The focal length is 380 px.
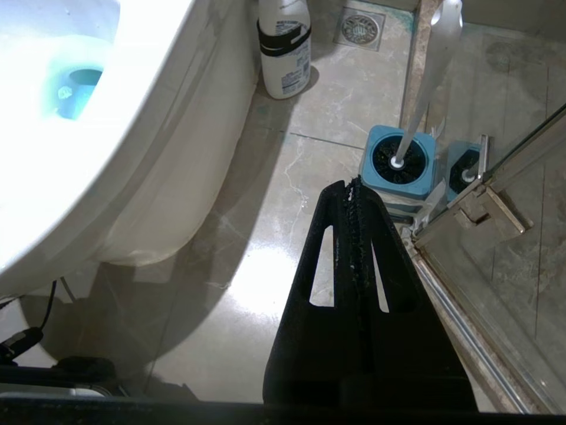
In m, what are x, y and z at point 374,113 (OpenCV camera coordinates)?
(0.181, -0.196, 0.744)

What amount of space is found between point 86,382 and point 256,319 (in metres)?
0.277

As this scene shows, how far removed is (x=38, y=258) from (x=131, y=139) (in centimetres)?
11.6

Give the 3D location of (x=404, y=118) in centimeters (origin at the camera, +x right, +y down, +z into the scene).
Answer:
(23.1, -17.9, 71.1)

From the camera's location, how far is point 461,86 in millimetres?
714

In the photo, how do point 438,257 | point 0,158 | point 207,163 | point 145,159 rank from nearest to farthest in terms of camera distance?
point 145,159, point 0,158, point 438,257, point 207,163

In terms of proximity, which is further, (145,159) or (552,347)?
(552,347)

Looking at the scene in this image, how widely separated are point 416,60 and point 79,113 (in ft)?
1.931

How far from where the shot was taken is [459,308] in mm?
591

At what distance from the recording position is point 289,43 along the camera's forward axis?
0.602m

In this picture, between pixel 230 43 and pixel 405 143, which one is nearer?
pixel 405 143

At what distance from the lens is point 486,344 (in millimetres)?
579

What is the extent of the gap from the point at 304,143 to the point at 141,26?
42.0 centimetres

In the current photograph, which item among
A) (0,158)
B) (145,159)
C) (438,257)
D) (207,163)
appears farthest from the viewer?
(207,163)

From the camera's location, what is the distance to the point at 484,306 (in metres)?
0.584

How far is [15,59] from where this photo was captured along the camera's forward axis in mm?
499

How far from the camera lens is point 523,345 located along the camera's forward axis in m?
0.555

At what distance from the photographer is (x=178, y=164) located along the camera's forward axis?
56.1 cm

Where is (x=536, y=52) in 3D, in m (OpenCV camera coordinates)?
(0.524, -0.330, 0.747)

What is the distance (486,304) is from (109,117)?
0.581 metres

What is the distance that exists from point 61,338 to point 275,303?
1.173ft

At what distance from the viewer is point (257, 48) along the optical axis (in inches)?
27.77

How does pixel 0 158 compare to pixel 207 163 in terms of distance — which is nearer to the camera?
pixel 0 158
